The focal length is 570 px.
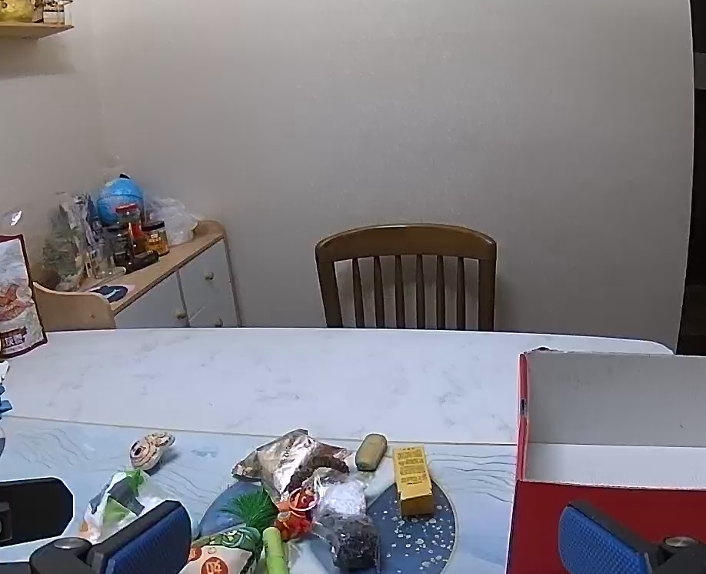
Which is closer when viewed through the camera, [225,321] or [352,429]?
[352,429]

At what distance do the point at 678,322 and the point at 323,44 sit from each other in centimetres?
122.1

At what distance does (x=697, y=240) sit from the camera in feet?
9.073

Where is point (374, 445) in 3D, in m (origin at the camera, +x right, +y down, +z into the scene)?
(0.022, 0.164, 0.586)

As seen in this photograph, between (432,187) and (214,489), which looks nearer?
(214,489)

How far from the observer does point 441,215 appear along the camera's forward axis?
1489 mm

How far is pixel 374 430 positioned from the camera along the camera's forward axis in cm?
63.8

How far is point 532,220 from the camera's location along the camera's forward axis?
1.443 metres

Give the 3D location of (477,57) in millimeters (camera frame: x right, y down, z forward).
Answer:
(301, -582, 1343)

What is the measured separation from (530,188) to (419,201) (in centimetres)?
28.9

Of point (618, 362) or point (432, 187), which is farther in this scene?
point (432, 187)

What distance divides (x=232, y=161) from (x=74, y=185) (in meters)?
0.448

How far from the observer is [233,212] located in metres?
1.592

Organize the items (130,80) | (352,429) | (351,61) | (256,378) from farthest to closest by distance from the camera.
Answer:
1. (130,80)
2. (351,61)
3. (256,378)
4. (352,429)

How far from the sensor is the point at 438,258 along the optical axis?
1427mm

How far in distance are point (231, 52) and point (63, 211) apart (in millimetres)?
600

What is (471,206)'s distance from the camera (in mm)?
1465

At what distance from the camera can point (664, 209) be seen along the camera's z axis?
53.40 inches

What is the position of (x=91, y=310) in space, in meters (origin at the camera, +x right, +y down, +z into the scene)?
(-0.513, 0.033, 1.055)

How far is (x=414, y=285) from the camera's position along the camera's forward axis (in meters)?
1.478

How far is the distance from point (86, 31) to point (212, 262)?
819 mm

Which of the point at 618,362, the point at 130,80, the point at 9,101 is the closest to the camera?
the point at 618,362

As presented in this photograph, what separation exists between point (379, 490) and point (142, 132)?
54.18 inches
